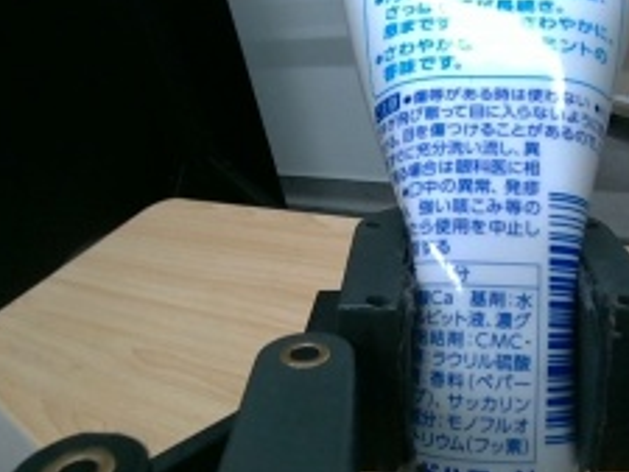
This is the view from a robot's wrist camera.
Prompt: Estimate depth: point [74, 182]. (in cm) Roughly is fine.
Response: 128

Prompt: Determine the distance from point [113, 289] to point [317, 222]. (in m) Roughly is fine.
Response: 0.17

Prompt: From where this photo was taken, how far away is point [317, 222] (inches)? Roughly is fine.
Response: 21

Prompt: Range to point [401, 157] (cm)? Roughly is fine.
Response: 9

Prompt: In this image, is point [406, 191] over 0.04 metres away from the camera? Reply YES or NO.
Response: YES

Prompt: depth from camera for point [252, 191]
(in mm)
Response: 1569

